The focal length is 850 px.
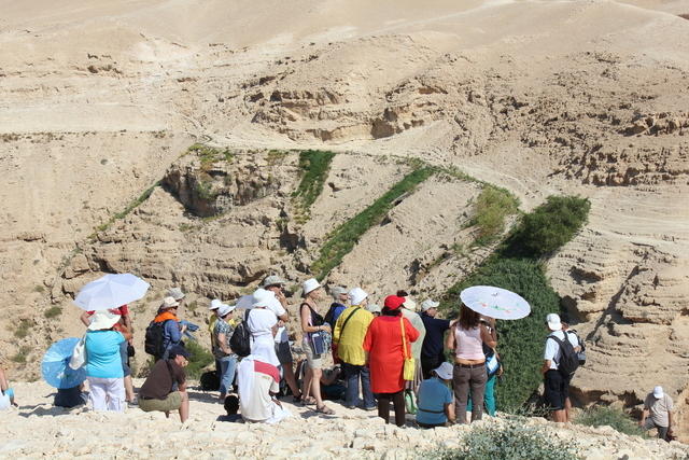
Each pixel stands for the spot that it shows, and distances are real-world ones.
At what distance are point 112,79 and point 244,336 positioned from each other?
23.7 meters

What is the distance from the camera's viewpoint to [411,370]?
8352mm

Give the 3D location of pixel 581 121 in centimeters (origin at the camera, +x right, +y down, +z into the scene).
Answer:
(511, -234, 1833)

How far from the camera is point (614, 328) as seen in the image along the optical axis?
12.6m

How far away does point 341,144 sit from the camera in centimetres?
2283

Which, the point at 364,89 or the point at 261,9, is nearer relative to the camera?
the point at 364,89

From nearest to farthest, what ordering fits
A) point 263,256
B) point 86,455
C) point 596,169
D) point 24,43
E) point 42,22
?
point 86,455, point 596,169, point 263,256, point 24,43, point 42,22

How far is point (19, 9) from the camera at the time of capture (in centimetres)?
4297

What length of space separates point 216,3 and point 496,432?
36.1 m

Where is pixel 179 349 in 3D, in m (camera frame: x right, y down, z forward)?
(-1.64, 1.18, 8.43)

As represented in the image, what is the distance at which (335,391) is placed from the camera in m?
10.4

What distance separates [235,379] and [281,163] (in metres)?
11.8

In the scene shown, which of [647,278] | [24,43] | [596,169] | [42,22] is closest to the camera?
[647,278]

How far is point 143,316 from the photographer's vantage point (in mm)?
20422

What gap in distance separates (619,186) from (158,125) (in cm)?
1605

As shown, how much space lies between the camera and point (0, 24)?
37812 millimetres

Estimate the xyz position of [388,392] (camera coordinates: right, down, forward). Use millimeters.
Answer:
(427, 1593, 8344)

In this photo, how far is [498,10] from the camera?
3027 cm

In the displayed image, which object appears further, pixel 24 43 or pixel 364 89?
pixel 24 43

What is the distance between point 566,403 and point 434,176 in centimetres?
982

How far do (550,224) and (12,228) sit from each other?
609 inches

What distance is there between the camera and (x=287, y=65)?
1067 inches

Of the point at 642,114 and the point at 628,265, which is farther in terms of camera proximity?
the point at 642,114
